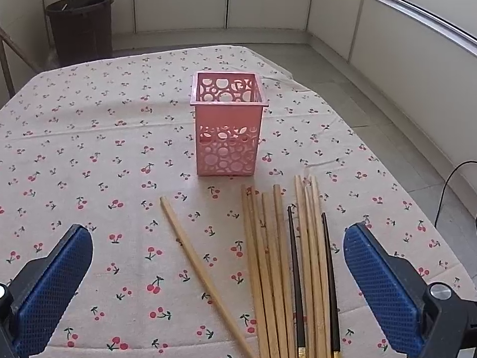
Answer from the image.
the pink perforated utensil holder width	3 in
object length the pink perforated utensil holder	5 in
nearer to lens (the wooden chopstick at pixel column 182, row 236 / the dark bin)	the wooden chopstick
